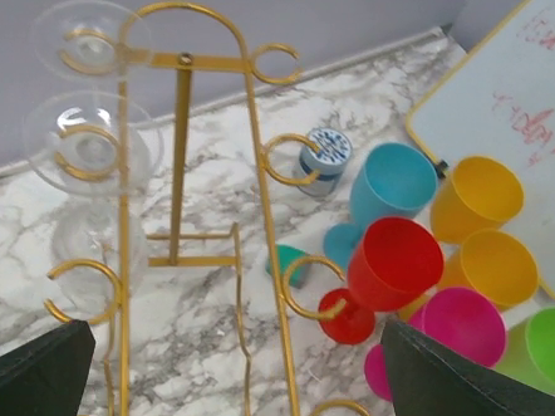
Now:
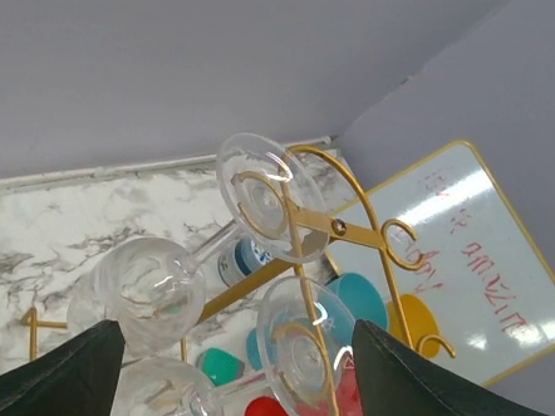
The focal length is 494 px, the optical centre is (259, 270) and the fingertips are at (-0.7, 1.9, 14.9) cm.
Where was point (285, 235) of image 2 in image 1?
[115, 72]
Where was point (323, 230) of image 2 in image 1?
[165, 65]
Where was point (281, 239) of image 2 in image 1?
[110, 75]
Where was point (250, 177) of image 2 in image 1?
[79, 35]
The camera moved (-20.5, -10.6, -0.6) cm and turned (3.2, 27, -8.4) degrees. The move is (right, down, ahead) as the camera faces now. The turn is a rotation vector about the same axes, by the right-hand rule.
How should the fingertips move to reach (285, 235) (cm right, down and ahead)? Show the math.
Same point in image 1: (115, 72)
Lens distortion: small
With the camera's turn undone = (115, 72) rotated by (-3.2, -27, 8.4) degrees = (-153, 8)
Disparity in x = -153 - 285 = -438 px
Pixels from centre = -153 - 259 = -412 px
Depth = (focal length * move right - pixels from centre * move ahead) / disparity = (494 * (-20.5) - (-412) * (-0.6)) / (-438) = (-10127 - 247.2) / (-438) = -10374.2 / (-438) = 23.7 cm
Right of the camera = (x - centre x) * depth / focal length = (285 - 259) * 23.7 / 494 = 1.2 cm
Down from the camera = (y - centre y) * depth / focal length = (235 - 270) * 23.7 / 494 = -1.7 cm
Offset = (right, down, depth) - fingertips = (1.2, -1.7, 23.7) - (-0.7, 1.9, 14.9) = (1.9, -3.6, 8.8) cm
If I closed now, would that point be between the fingertips? no
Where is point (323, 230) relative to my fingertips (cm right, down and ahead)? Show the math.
Same point in image 1: (165, 65)
Lens distortion: small
With the camera's turn undone = (165, 65) rotated by (-3.2, -27, 8.4) degrees = (-76, 24)
Disparity in x = -76 - 323 = -399 px
Pixels from centre = -76 - 259 = -335 px
Depth = (focal length * move right - pixels from centre * move ahead) / disparity = (494 * (-20.5) - (-335) * (-0.6)) / (-399) = (-10127 - 201) / (-399) = -10328 / (-399) = 25.9 cm
Right of the camera = (x - centre x) * depth / focal length = (323 - 259) * 25.9 / 494 = 3.4 cm
Down from the camera = (y - centre y) * depth / focal length = (230 - 270) * 25.9 / 494 = -2.1 cm
Offset = (right, down, depth) - fingertips = (3.4, -2.1, 25.9) - (-0.7, 1.9, 14.9) = (4.1, -4.0, 11.0) cm
If I closed now, would that point be between the fingertips? no
